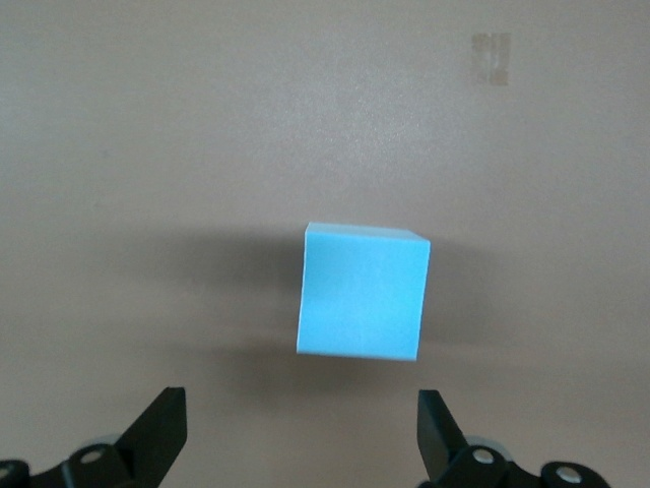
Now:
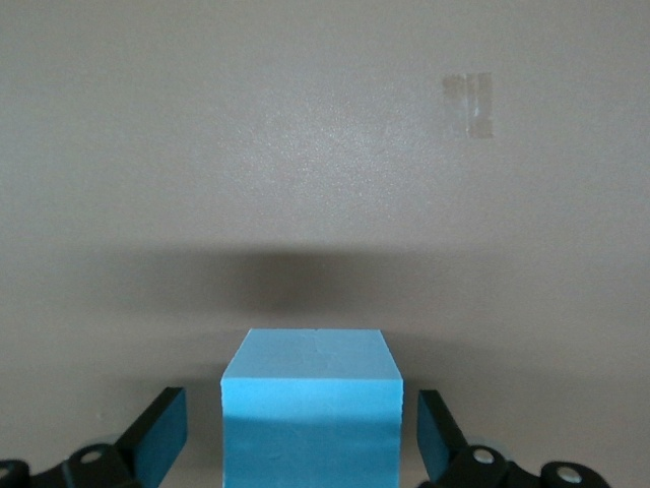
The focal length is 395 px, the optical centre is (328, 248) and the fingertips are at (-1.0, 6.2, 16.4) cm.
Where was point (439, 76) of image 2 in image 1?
[469, 33]
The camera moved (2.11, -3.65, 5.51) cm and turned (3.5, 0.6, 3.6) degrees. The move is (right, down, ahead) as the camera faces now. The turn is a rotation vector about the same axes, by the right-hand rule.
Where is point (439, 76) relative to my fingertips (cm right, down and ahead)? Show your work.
Same point in image 1: (469, 33)
Lens distortion: small, but the shift is too small to rely on once the turn is undone
Depth by eye ≈ 17.5 cm
Right of the camera = (x − centre x) × depth / focal length = (439 − 328) × 17.5 / 395 = 4.9 cm
Down from the camera = (y − centre y) × depth / focal length = (76 − 248) × 17.5 / 395 = -7.6 cm
From the fingertips = (right, down, depth) − fingertips = (4.9, -7.6, 17.5) − (-1.0, 6.2, 16.4) = (5.9, -13.8, 1.1) cm
Is that point where the fingertips would close? no
